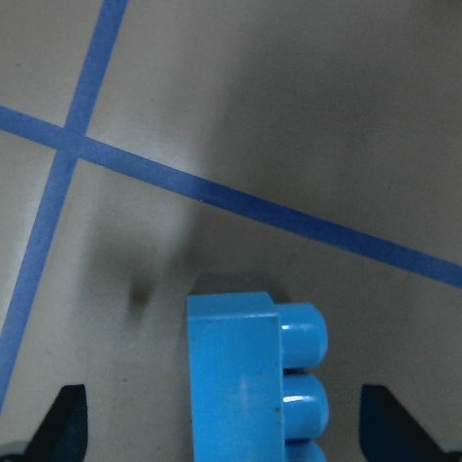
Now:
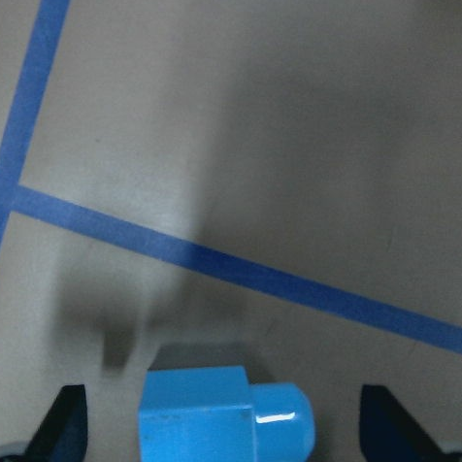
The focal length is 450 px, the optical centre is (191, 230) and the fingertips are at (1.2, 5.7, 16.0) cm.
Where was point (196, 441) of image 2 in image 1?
[234, 343]
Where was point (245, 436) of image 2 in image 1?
[272, 339]
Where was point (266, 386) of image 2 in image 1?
[287, 305]
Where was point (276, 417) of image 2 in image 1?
[297, 326]
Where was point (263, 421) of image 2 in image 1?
[287, 329]
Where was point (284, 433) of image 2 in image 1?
[304, 339]
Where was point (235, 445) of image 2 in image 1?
[264, 346]
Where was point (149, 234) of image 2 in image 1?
[193, 179]
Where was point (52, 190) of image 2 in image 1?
[113, 141]
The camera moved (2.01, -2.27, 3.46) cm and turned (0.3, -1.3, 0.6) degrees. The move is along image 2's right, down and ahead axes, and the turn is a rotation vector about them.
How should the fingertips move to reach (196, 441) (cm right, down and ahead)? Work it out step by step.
In image 1: (234, 343)
Lens distortion: small
With the camera's turn undone = (234, 343) rotated by (-0.3, 1.3, -0.6) degrees = (246, 345)
Shift in y = 345 - 441 = -96 px
Pixels from centre = 345 - 230 = 115 px
Depth = (focal length · move down - pixels from centre · move ahead) / shift = (450 · (-2.27) - 115 · 3.46) / (-96) = (-1021.5 - 397.9) / (-96) = -1419.4 / (-96) = 14.8 cm
Right of the camera = (x - centre x) · depth / focal length = (196 - 191) · 14.8 / 450 = 0.2 cm
Down from the camera = (y - centre y) · depth / focal length = (441 - 230) · 14.8 / 450 = 6.9 cm
From the fingertips = (right, down, depth) - fingertips = (0.2, 6.9, 14.8) - (1.2, 5.7, 16.0) = (-1.0, 1.2, -1.2) cm
Is that point where the fingertips would close? maybe
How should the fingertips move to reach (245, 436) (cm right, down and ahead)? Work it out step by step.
In image 1: (272, 339)
Lens distortion: small
With the camera's turn undone = (272, 339) rotated by (-0.3, 1.3, -0.6) degrees = (284, 341)
Shift in y = 341 - 436 = -95 px
Pixels from centre = 341 - 230 = 111 px
Depth = (focal length · move down - pixels from centre · move ahead) / shift = (450 · (-2.27) - 111 · 3.46) / (-95) = (-1021.5 - 384.06) / (-95) = -1405.56 / (-95) = 14.8 cm
Right of the camera = (x - centre x) · depth / focal length = (245 - 191) · 14.8 / 450 = 1.8 cm
Down from the camera = (y - centre y) · depth / focal length = (436 - 230) · 14.8 / 450 = 6.8 cm
From the fingertips = (right, down, depth) - fingertips = (1.8, 6.8, 14.8) - (1.2, 5.7, 16.0) = (0.6, 1.1, -1.2) cm
Is that point where the fingertips would close? yes
